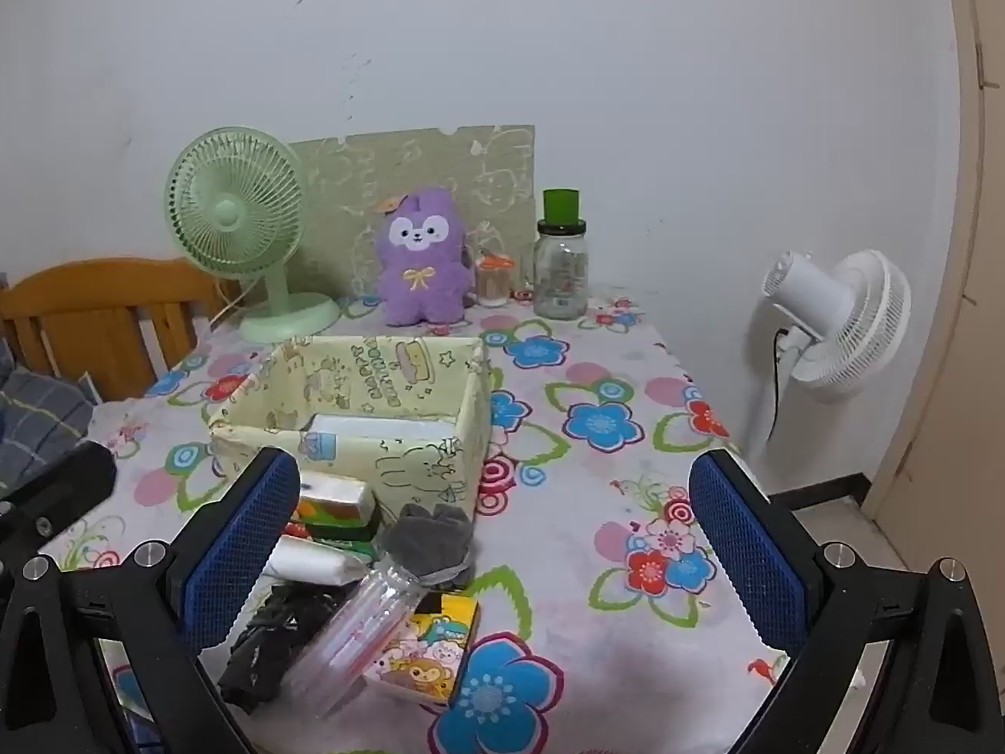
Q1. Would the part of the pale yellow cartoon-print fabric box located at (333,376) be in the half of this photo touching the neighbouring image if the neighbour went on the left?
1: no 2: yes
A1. 2

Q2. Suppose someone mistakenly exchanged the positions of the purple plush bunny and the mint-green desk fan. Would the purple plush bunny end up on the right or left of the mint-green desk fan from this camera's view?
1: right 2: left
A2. 2

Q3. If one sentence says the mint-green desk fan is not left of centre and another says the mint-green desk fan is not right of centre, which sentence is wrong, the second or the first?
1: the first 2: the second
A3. 1

